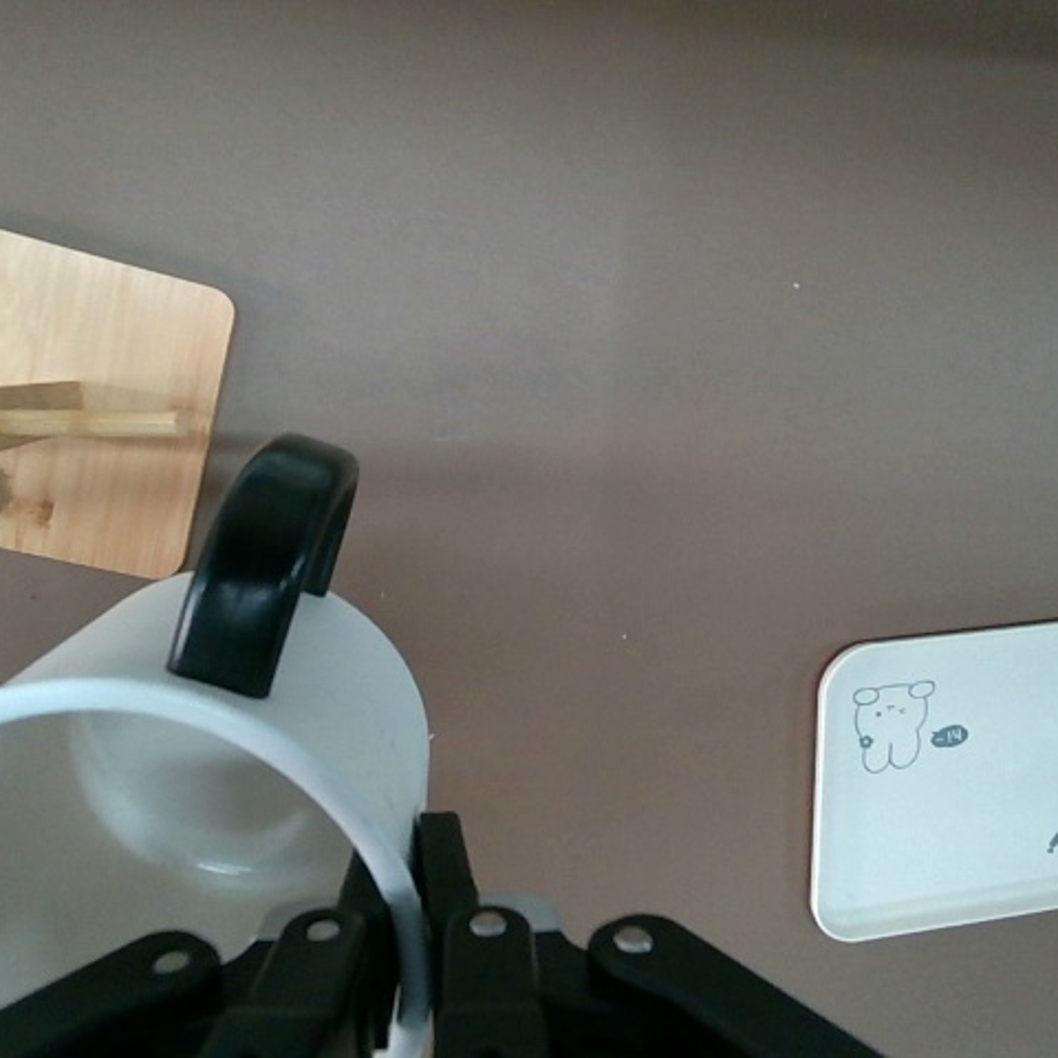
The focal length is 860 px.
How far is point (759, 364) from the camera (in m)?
0.507
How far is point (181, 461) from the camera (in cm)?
46.0
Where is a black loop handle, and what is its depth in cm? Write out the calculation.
Position in the image: (276, 534)
Edges: (225, 688), (308, 439)
Size in pixels = sqrt((308 - 225)^2 + (688 - 439)^2) = 262 px
Physical size: about 4.0 cm
Depth = focal length * physical size / size in pixels = 860 * 4.0 / 262 = 13.1 cm
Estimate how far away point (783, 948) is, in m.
0.595
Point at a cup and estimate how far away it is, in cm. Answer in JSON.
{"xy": [120, 794], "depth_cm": 20.3}
